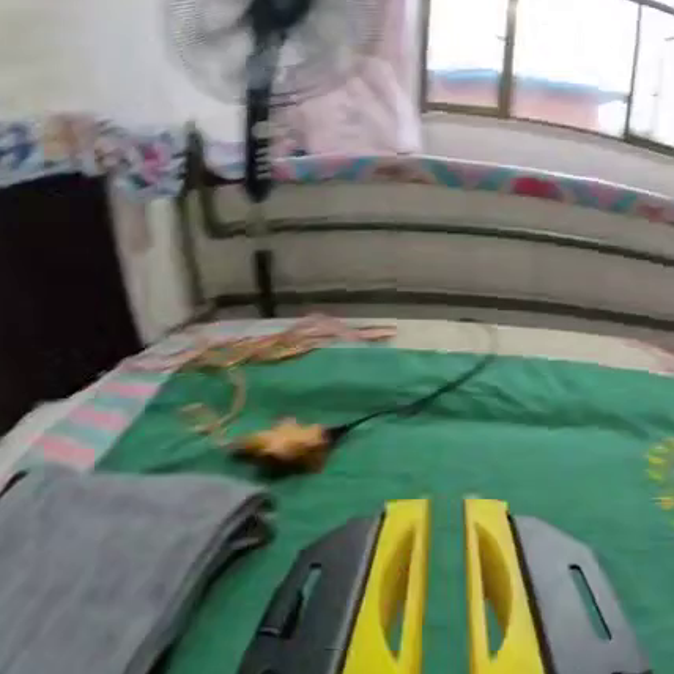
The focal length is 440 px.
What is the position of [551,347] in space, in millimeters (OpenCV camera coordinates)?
(402, 1, 797)

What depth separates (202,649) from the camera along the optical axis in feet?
0.926

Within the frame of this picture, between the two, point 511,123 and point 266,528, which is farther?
point 511,123

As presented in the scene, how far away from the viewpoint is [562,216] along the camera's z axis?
46.96 inches

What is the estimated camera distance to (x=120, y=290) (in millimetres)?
983

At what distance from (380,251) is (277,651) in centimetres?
134.2

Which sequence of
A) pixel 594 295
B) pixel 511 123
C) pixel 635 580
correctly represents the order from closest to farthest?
pixel 635 580 < pixel 594 295 < pixel 511 123

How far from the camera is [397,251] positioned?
1357 mm

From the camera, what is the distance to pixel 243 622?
12.08 inches

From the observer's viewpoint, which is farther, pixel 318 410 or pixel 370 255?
pixel 370 255

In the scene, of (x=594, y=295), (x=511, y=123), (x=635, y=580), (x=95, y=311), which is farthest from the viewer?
(x=511, y=123)

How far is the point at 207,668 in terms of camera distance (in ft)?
0.873

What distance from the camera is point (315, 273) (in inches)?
56.63

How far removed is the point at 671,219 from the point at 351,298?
3.241 feet

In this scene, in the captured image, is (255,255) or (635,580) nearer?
(635,580)

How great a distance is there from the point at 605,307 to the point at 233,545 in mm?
1314

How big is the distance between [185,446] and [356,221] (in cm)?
93.8

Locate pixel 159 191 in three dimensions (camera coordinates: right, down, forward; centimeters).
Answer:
(-47.5, -41.1, 119.4)

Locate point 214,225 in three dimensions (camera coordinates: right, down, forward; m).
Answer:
(-0.386, -0.363, 1.447)

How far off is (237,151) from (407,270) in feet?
2.146

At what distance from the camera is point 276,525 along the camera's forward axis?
416 millimetres

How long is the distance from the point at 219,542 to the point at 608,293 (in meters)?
1.323

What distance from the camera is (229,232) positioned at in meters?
1.447
